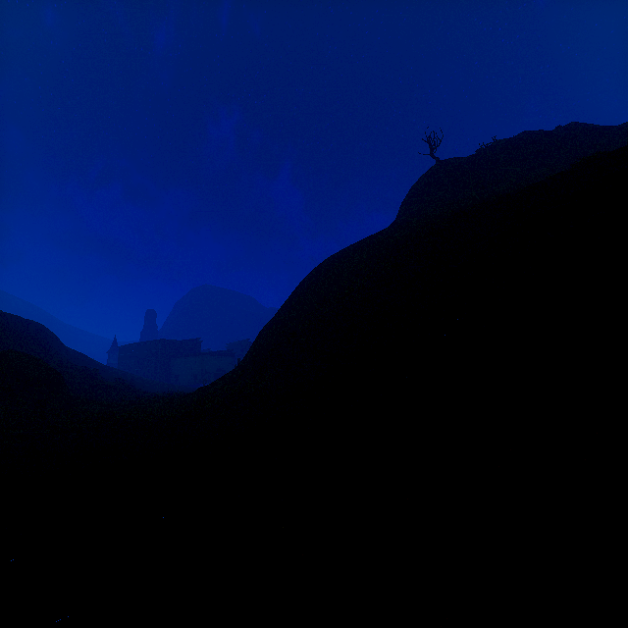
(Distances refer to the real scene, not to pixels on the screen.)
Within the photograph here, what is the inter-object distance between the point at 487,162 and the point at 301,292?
19.9 metres

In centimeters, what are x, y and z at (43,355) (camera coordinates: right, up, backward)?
(-2809, -433, -3262)

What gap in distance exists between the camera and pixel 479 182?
24.9 metres

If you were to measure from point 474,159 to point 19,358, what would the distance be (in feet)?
119

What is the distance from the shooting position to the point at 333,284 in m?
19.7

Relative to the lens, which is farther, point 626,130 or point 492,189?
point 626,130

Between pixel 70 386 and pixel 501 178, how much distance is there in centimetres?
3710

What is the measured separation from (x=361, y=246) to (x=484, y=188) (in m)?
10.5

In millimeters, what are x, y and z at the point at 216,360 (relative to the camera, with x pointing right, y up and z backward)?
(-22310, -10650, -71750)

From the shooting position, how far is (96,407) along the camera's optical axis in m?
17.9

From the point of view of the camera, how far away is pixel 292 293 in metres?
23.9

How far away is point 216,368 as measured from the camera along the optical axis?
234 feet

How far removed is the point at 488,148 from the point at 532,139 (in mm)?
3346

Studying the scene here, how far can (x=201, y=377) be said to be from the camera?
221 feet

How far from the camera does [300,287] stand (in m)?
23.8

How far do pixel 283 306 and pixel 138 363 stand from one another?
66.5 meters

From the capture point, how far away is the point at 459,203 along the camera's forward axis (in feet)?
72.4

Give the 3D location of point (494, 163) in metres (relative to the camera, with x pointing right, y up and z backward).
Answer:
(15.06, 12.60, -26.27)

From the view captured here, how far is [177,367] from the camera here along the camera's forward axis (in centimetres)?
7169

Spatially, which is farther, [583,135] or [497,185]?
[583,135]
